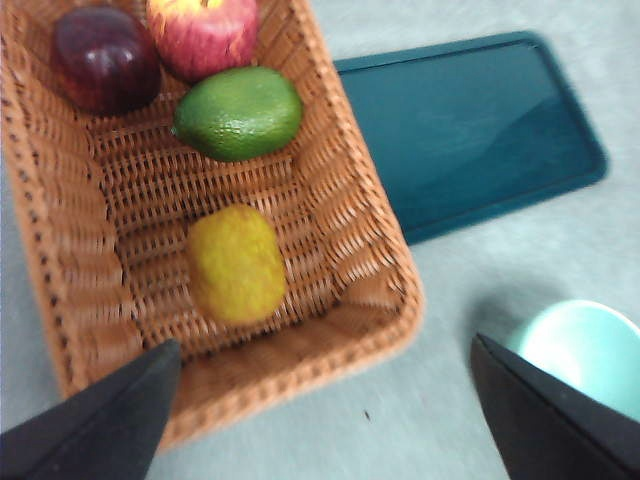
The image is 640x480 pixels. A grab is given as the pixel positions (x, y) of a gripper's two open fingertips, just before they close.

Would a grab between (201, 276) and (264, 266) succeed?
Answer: No

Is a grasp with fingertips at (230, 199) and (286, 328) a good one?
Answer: Yes

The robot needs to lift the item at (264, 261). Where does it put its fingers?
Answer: [[169, 285], [292, 258]]

